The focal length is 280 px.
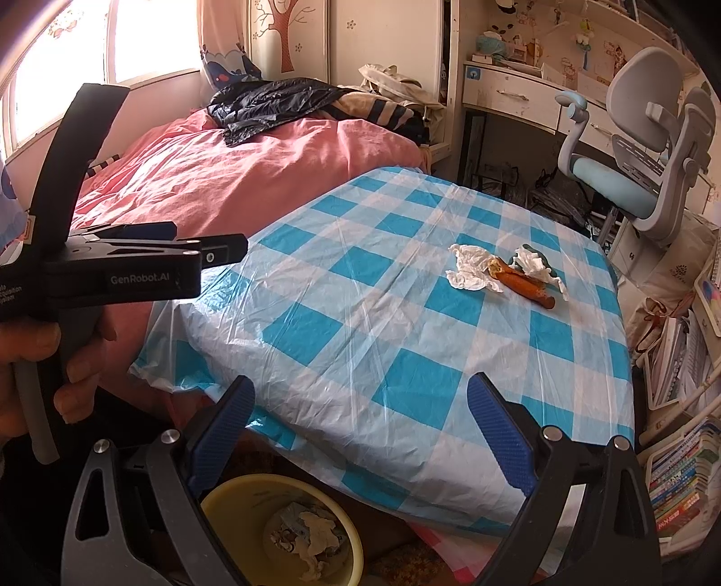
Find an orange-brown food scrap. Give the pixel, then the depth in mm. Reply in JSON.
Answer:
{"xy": [525, 281], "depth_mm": 265}

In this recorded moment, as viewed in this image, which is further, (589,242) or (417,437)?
(589,242)

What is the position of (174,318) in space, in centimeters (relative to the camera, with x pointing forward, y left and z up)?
(25.5, 20.5, -1.7)

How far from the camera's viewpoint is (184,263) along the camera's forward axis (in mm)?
96

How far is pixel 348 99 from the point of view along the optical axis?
65.6cm

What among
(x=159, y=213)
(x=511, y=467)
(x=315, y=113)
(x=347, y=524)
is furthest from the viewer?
(x=315, y=113)

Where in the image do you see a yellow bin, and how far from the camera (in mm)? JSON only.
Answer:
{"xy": [253, 504], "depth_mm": 326}

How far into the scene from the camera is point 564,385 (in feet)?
0.617

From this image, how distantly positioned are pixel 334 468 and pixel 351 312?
14.2 cm

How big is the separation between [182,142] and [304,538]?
115.0 centimetres

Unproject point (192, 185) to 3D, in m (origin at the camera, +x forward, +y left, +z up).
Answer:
(0.375, 0.283, 0.198)

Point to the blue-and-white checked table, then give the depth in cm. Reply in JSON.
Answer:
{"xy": [360, 315], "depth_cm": 25.0}

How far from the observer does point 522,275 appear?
267mm

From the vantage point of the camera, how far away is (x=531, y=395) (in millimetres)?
185

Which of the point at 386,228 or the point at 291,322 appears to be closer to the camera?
the point at 291,322

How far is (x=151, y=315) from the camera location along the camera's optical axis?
0.855 feet

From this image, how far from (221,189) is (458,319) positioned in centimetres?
38.4

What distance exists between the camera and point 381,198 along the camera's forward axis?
0.439 metres

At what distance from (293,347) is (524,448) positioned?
0.187 m

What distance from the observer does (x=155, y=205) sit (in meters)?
0.329
